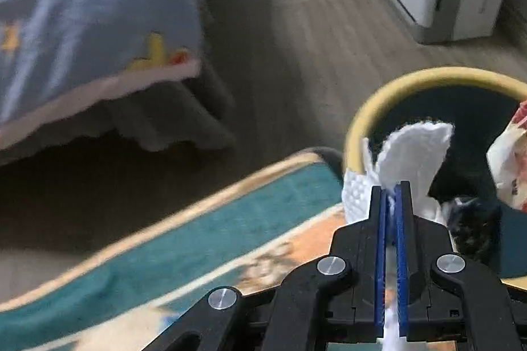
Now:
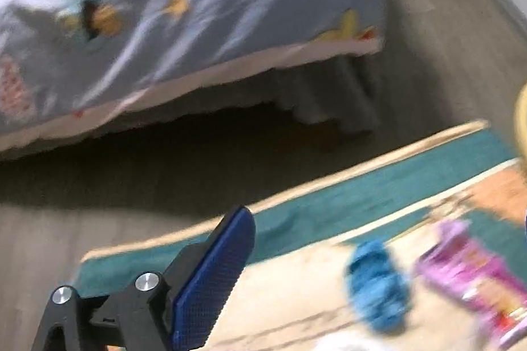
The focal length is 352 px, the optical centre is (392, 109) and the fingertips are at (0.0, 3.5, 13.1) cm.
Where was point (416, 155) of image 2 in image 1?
[233, 201]
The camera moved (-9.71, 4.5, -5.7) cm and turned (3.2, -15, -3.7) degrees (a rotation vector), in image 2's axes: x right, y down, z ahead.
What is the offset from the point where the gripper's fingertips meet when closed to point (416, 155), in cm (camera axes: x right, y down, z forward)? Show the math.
In image 1: (233, 201)
Lens distortion: too large to triangulate
Depth by eye: about 36.8 cm
Right of the camera = (x - centre x) * depth / focal length = (416 - 392) * 36.8 / 352 = 2.5 cm
Down from the camera = (y - centre y) * depth / focal length = (155 - 109) * 36.8 / 352 = 4.8 cm
From the fingertips = (right, down, depth) - fingertips = (2.5, 4.8, 36.8) - (0.0, 3.5, 13.1) = (2.5, 1.3, 23.7) cm
Between the fingers? no
